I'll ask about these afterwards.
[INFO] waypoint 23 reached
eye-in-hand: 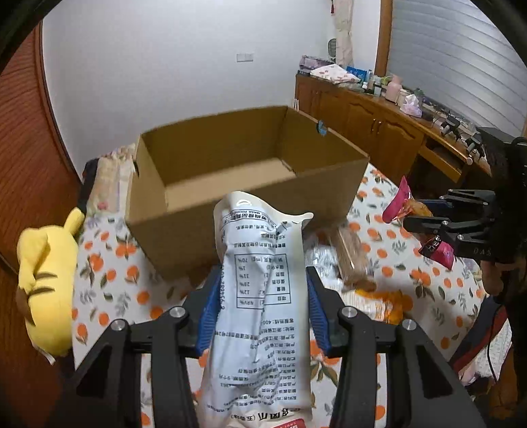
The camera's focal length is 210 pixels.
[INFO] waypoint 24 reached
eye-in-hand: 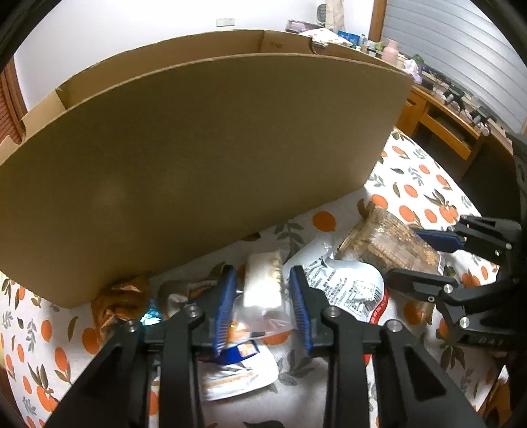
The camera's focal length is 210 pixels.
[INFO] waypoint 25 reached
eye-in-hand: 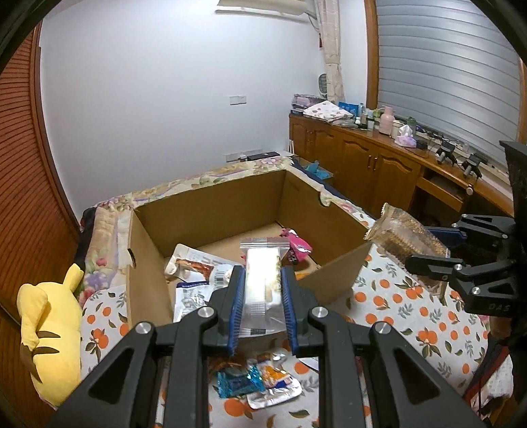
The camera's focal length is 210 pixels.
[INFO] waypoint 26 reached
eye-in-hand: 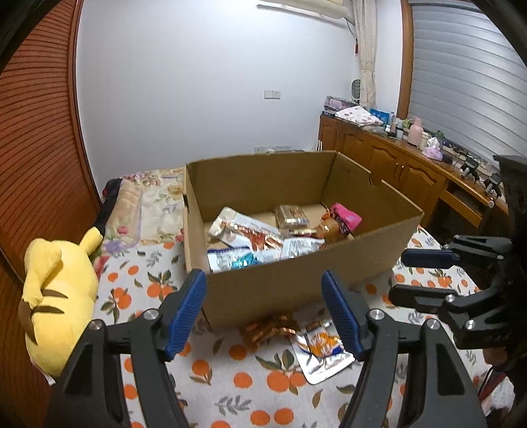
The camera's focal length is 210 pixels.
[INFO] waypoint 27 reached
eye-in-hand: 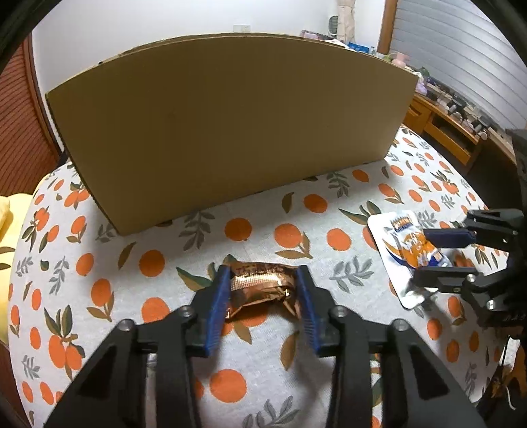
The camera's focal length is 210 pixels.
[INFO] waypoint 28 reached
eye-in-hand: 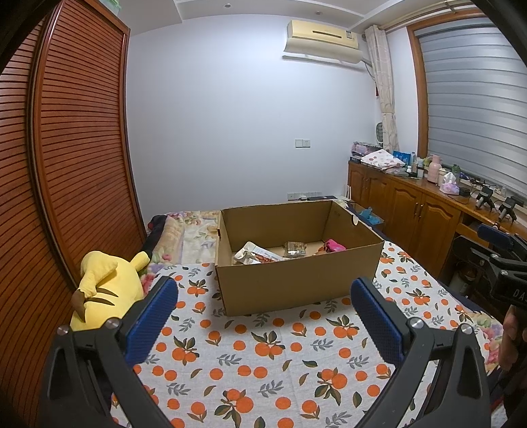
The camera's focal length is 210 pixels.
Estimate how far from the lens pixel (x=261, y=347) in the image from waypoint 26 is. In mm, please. 206 mm.
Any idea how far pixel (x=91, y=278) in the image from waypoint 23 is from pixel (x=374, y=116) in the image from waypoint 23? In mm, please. 1720 mm.
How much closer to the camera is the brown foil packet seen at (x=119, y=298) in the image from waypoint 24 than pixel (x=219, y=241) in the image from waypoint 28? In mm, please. 287 mm.
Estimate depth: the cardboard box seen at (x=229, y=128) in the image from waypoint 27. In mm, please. 114 mm.
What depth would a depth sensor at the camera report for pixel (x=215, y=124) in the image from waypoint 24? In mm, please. 68 mm.
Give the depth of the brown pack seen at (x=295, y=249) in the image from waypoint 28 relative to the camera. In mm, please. 494 mm.
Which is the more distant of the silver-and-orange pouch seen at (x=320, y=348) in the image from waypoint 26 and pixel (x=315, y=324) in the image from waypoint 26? Pixel (x=315, y=324) in the image from waypoint 26.
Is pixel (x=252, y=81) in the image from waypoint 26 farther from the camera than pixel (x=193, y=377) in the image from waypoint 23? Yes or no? Yes.
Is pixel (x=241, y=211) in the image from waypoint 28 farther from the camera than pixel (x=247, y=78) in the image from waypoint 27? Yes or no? Yes.
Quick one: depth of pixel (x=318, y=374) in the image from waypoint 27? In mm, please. 89 mm.
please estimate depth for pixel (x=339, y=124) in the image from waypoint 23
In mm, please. 1671 mm.
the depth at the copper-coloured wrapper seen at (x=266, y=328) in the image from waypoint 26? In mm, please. 209 mm.
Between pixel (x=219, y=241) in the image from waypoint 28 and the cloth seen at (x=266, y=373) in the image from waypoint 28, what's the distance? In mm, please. 249 mm.
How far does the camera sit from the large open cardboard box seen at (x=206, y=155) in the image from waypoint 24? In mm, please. 77 mm.
